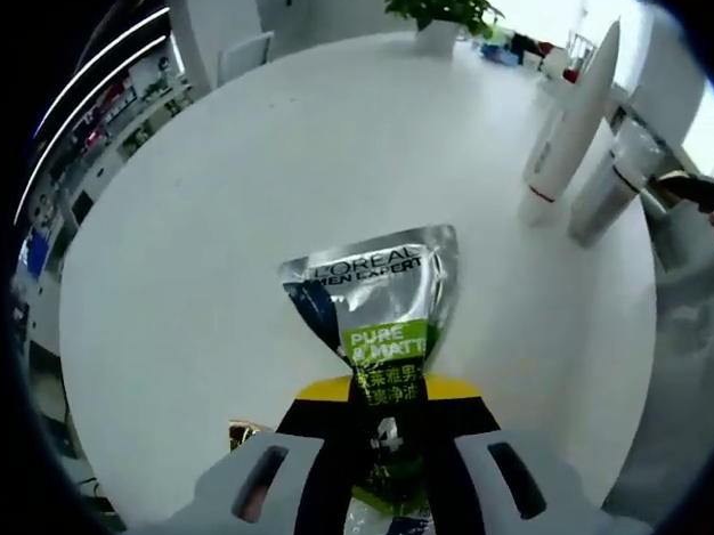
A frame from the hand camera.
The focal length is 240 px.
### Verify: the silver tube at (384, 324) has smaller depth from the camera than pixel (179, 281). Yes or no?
Yes

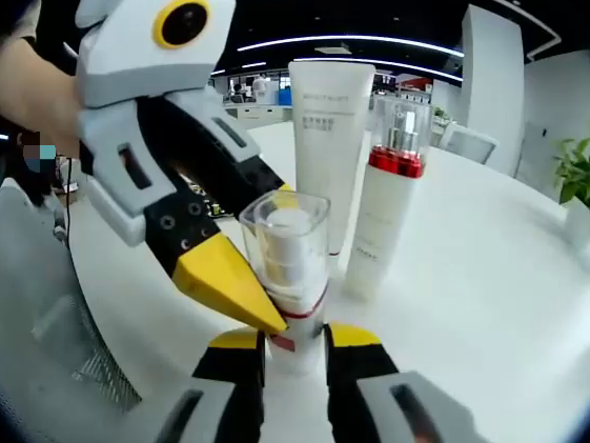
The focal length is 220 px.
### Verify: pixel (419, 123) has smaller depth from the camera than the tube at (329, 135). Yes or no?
Yes

